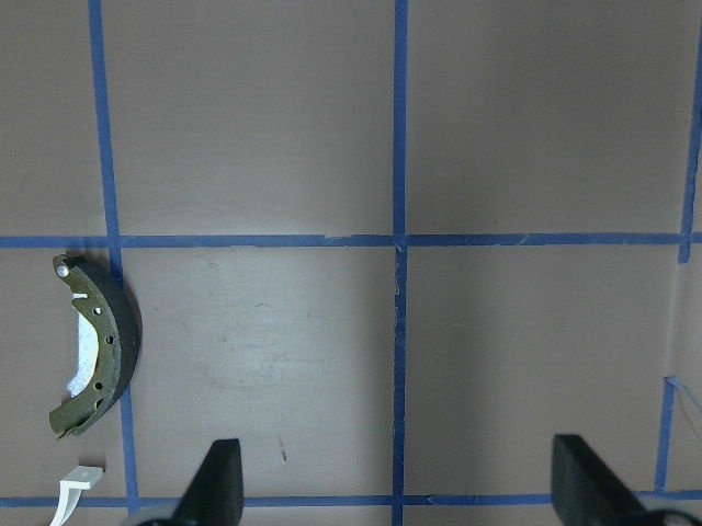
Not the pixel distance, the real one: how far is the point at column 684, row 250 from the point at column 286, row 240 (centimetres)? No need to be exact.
About 34 centimetres.

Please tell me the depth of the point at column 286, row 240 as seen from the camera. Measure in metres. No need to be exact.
About 0.43 metres.

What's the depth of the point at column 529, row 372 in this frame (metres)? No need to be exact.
About 0.45 metres.

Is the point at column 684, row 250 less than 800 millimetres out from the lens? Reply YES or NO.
YES.

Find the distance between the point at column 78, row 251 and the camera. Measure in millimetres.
About 427 millimetres.

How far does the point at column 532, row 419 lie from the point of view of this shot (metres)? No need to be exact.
About 0.45 metres.

